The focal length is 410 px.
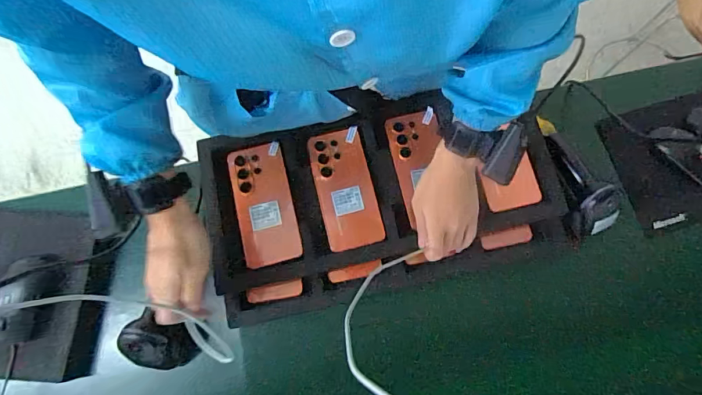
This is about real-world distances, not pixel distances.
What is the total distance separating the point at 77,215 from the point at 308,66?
49.2 cm

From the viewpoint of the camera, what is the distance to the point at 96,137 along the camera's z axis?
16.11 inches

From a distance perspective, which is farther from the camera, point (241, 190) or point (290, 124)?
point (241, 190)

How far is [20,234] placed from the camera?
0.61m

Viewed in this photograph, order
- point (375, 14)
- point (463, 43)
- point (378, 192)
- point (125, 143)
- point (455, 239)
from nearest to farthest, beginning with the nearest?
point (375, 14)
point (463, 43)
point (125, 143)
point (455, 239)
point (378, 192)

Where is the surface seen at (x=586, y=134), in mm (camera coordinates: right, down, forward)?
(373, -100, 614)

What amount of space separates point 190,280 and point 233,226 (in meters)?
0.14

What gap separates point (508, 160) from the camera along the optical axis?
44.6 centimetres

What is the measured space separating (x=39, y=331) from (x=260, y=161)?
1.191 feet

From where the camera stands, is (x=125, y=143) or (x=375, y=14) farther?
(x=125, y=143)

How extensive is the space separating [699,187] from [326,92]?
564 mm

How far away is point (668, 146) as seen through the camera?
0.58m

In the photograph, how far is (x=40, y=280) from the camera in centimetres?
59.4

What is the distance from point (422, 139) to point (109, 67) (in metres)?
0.38

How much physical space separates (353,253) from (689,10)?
1072 mm

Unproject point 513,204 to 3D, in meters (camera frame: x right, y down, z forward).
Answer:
(0.231, 0.010, 0.560)

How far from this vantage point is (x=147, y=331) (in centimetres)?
54.1

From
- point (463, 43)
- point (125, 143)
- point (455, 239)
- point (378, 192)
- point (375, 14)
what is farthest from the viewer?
point (378, 192)

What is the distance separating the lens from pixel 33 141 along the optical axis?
4.676 ft

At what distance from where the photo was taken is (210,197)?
0.58 m

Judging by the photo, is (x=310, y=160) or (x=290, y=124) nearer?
(x=290, y=124)

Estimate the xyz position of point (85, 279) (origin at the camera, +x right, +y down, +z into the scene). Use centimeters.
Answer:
(-36.1, 11.2, 59.4)

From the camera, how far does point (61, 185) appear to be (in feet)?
4.65
